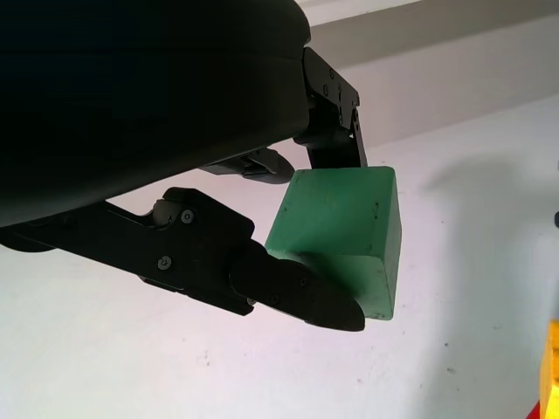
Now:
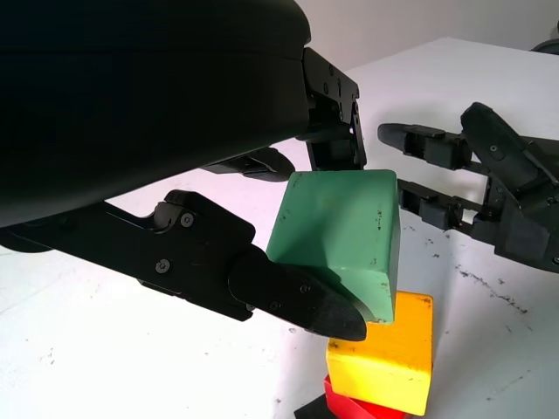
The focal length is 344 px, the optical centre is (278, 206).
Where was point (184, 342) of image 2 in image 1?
[329, 367]
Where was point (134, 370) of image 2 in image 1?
[283, 388]
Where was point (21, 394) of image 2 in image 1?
[182, 394]
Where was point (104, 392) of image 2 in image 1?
[256, 404]
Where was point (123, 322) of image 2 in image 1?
[267, 341]
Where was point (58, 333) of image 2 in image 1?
[207, 345]
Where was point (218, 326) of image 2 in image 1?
[362, 355]
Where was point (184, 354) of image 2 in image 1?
[330, 378]
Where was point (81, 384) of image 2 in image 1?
[234, 394]
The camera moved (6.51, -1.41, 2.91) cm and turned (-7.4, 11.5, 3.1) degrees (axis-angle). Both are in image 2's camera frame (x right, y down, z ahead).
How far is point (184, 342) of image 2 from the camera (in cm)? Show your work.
Match in image 1: (329, 367)
Lens distortion: small
Corrected for the turn = (329, 367) rotated by (7.4, -11.5, -3.1) degrees = (266, 313)
Disparity in x = 266 - 184 = 82 px
Pixels from centre = 266 - 278 = -12 px
Depth = (focal length · move right - pixels from centre · move ahead) / disparity = (344 · 6.51 - (-12) · 2.91) / 82 = (2239.44 - (-34.92)) / 82 = 2274.36 / 82 = 27.7 cm
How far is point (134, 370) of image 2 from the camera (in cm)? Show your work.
Match in image 1: (283, 388)
Lens distortion: small
Corrected for the turn = (283, 388) rotated by (7.4, -11.5, -3.1) degrees = (223, 338)
Disparity in x = 223 - 134 = 89 px
Pixels from centre = 223 - 278 = -55 px
Depth = (focal length · move right - pixels from centre · move ahead) / disparity = (344 · 6.51 - (-55) · 2.91) / 89 = (2239.44 - (-160.05)) / 89 = 2399.49 / 89 = 27.0 cm
